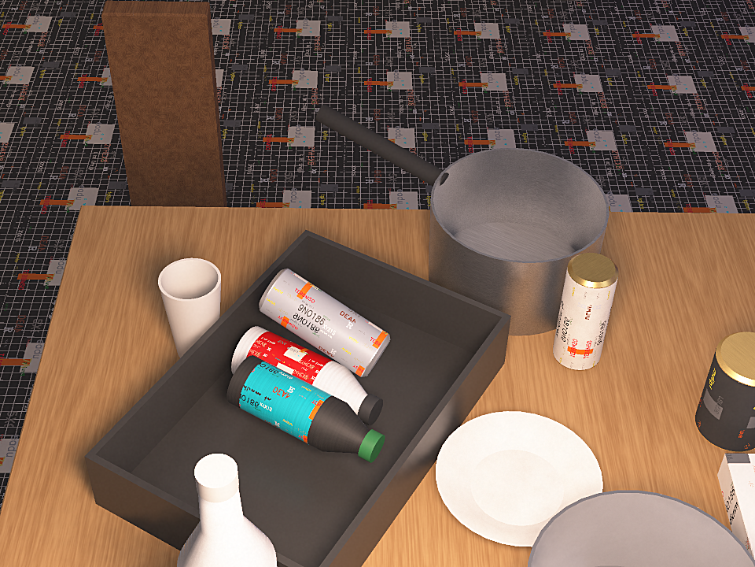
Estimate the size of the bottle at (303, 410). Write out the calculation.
Real span ≈ 16.5 cm
Edges: (233, 375), (380, 450)
Span in pixels = √((380 - 233)² + (450 - 375)²) = 165 px
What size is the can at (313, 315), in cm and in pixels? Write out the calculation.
Real span ≈ 13.5 cm
Edges: (268, 286), (379, 358)
Span in pixels = √((379 - 268)² + (358 - 286)²) = 132 px
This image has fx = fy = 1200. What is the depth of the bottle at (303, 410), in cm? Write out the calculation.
Depth = focal length × real span / span in pixels = 1200 × 16.5 / 165 = 120.0 cm
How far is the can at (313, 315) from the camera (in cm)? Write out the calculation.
Depth = focal length × real span / span in pixels = 1200 × 13.5 / 132 = 122.7 cm
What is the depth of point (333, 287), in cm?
139.2
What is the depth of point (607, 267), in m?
1.245
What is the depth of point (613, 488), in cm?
120.6
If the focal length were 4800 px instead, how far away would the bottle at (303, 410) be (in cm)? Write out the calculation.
Depth = focal length × real span / span in pixels = 4800 × 16.5 / 165 = 480.0 cm
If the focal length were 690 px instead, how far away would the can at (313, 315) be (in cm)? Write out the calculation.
Depth = focal length × real span / span in pixels = 690 × 13.5 / 132 = 70.6 cm
